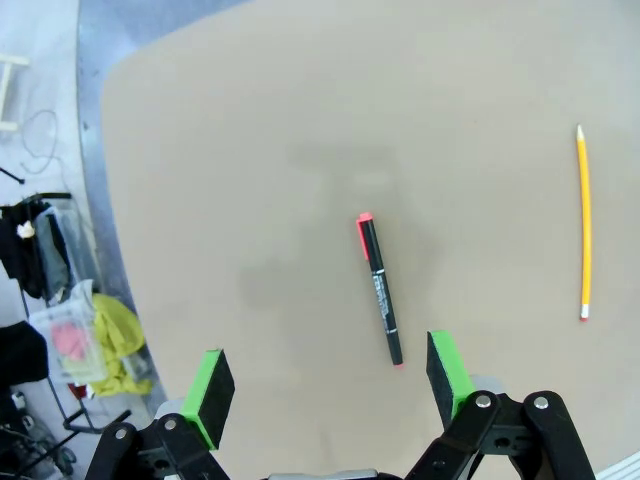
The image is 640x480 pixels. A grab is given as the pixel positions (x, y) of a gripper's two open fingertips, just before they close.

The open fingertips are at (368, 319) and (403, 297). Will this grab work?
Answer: Yes

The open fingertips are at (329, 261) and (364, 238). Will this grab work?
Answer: No

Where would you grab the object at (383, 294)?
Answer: [[362, 295], [400, 286]]

